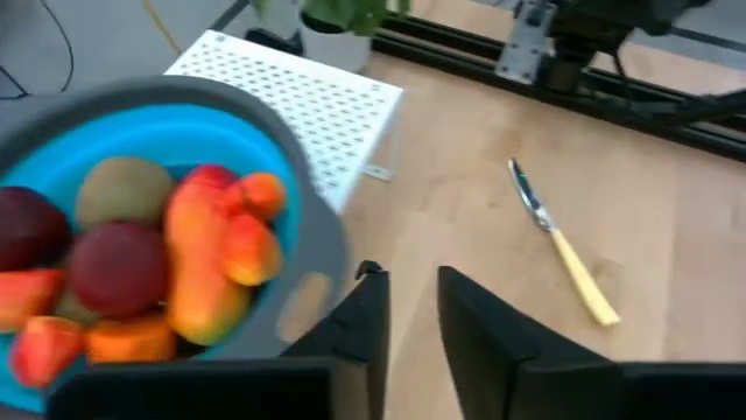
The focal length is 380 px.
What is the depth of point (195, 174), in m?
0.238
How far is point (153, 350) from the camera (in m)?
0.189
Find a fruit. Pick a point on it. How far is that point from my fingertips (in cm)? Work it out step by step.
Where the fingertips would meet: pixel (411, 280), depth ≈ 11.0 cm
Fruit: pixel (153, 263), depth ≈ 18.5 cm
Ahead = object depth - fingertip depth = 18.5 - 11.0 = 7.5 cm
Right of the fingertips ≈ -12.0 cm
Down from the fingertips ≈ 0.5 cm
Straight-line distance = sqrt(ahead^2 + right^2 + down^2) = sqrt(7.5^2 + (-12.0)^2 + 0.5^2) = 14.2 cm
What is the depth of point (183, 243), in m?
0.206
